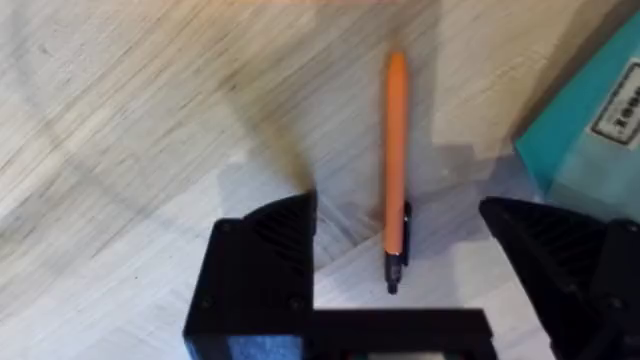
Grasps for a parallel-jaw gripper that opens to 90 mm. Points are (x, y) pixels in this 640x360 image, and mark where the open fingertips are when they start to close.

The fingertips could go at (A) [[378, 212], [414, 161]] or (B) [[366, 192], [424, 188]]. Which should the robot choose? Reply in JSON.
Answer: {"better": "B", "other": "slips"}

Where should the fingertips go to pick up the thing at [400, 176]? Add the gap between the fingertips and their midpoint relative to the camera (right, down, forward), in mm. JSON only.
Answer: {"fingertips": [[364, 190], [426, 184]], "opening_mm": 36, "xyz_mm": [45, 2, 209]}

